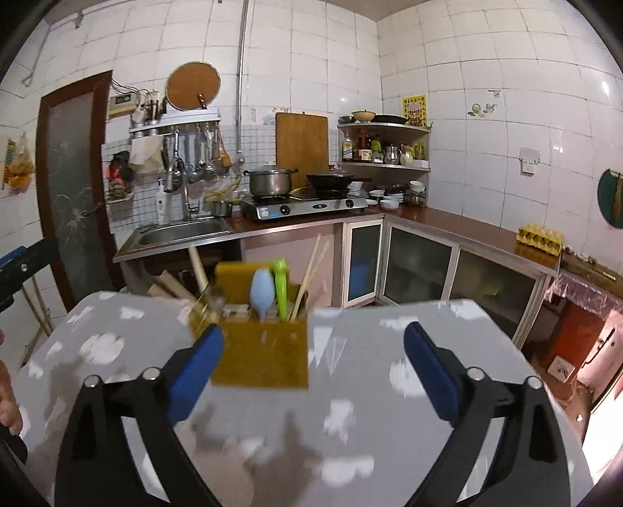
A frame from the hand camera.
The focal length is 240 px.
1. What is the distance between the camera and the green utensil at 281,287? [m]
0.329 m
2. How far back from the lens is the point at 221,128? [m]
1.350 m
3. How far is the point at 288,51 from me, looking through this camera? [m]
1.346 m
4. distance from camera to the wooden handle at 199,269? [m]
0.328 m
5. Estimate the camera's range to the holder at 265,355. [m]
0.288 m
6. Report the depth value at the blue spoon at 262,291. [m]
0.319 m
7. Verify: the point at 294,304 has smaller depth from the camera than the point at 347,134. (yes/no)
yes
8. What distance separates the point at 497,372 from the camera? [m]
0.290 m
